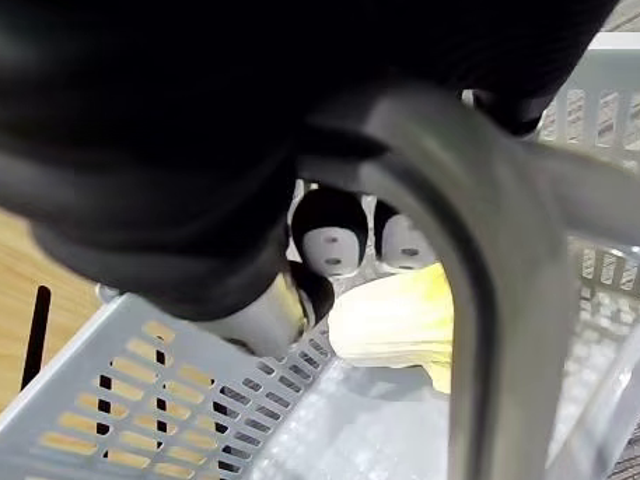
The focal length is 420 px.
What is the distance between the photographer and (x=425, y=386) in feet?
1.074

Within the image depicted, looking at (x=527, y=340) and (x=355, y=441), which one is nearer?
(x=527, y=340)

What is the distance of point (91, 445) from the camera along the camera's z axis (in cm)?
26.7

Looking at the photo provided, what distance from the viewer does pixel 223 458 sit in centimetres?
33.6

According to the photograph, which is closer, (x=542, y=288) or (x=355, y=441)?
(x=542, y=288)

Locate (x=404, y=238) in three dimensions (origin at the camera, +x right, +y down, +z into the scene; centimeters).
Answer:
(2.1, 0.0, 10.3)

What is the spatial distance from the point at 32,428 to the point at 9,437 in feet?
0.040

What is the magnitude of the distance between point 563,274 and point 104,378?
0.291 metres

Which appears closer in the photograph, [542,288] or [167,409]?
[542,288]

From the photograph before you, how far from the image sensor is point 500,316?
5.9 cm

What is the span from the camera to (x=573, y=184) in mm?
67

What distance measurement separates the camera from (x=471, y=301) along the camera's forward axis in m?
0.060

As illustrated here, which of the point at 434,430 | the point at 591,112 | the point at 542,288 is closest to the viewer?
the point at 542,288

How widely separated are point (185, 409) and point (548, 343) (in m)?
0.300

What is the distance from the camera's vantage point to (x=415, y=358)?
0.300 meters

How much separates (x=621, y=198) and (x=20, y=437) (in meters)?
0.314

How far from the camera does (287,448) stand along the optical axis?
1.145 feet

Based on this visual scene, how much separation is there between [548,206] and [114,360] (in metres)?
0.282

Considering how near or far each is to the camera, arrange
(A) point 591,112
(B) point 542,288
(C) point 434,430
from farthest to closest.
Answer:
(C) point 434,430, (A) point 591,112, (B) point 542,288

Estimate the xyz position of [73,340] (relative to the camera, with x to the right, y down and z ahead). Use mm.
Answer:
(-153, 63, 262)

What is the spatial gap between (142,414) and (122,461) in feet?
0.111

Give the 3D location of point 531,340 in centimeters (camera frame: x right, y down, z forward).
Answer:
(3.0, 1.4, 5.8)

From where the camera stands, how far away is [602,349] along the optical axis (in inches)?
10.96
